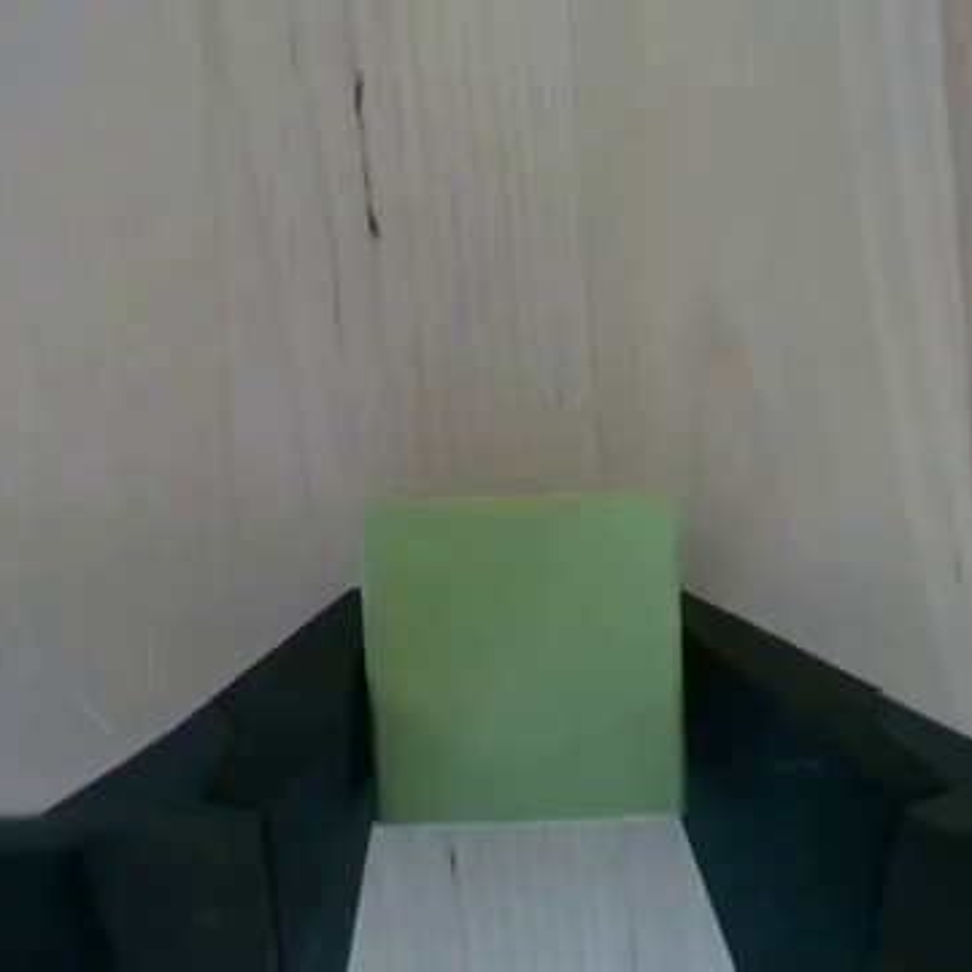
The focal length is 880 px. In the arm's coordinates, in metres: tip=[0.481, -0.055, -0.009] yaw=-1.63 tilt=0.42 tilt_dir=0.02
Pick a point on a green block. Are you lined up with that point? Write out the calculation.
Green block: at (519, 584)
Going straight down, the gripper lands at: (539, 633)
Gap right in the image ≈ -0.004 m
Gap up in the image ≈ 0.008 m
Image right, in the arm's axes = (cos(yaw), sin(yaw)) = (cos(-1.63), sin(-1.63)) = (-0.059, -0.998)
Image up, in the arm's axes = (-sin(yaw), cos(yaw)) = (0.998, -0.059)
Move = gap right × image right + gap up × image up = -0.004 × (-0.059, -0.998) + 0.008 × (0.998, -0.059) = (0.008, 0.004) m
New position = tip + move = (0.481, -0.055) + (0.008, 0.004) = (0.489, -0.051) m
Length of the move = √(0.008² + 0.004²) = 0.009 m
Lined up (within 0.02 m)? 0.009 < 0.02, so yes
